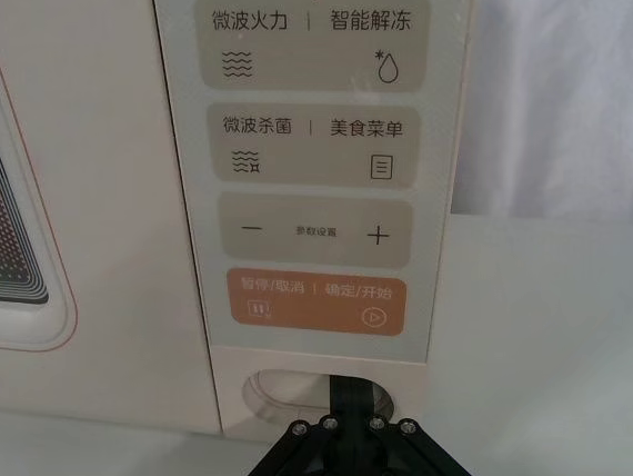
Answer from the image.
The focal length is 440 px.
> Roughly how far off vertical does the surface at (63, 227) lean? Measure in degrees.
2°
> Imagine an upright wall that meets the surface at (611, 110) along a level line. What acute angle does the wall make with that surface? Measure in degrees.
3°
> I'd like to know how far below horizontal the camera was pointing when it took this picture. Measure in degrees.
30°
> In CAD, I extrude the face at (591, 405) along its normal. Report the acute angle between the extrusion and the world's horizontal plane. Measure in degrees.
90°
